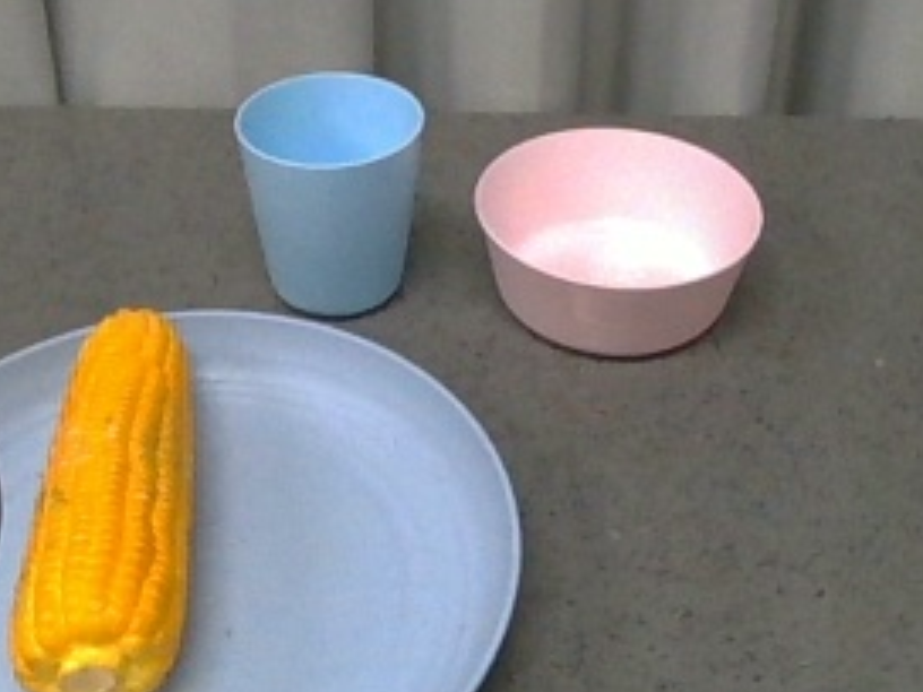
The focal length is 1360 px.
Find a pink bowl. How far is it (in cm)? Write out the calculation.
Position in the image: (622, 232)
Edges: (490, 242), (755, 242)
Apparent span = 755 - 490 = 265 px
Actual span ≈ 11.3 cm
Distance = focal length · actual span / apparent span = 1360 · 11.3 / 265 = 58.0 cm
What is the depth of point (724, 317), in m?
0.570
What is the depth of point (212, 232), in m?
0.627
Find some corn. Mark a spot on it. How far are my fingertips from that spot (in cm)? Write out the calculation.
Where the fingertips would meet: pixel (522, 452), depth ≈ 10.0 cm
Corn: pixel (100, 605), depth ≈ 37.9 cm
Forward = object depth - fingertip depth = 37.9 - 10.0 = 27.9 cm
Right of the fingertips ≈ -9.7 cm
Down from the fingertips ≈ 10.6 cm
Total distance = √(forward² + right² + down²) = √(27.9² + (-9.7)² + 10.6²) = 31.4 cm
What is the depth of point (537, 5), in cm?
70.6
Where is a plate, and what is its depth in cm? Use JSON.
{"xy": [358, 520], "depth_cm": 46.3}
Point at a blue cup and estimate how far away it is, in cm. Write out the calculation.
Position in the image: (334, 133)
Edges: (252, 195), (412, 195)
Apparent span = 412 - 252 = 160 px
Actual span ≈ 6.4 cm
Distance = focal length · actual span / apparent span = 1360 · 6.4 / 160 = 54.4 cm
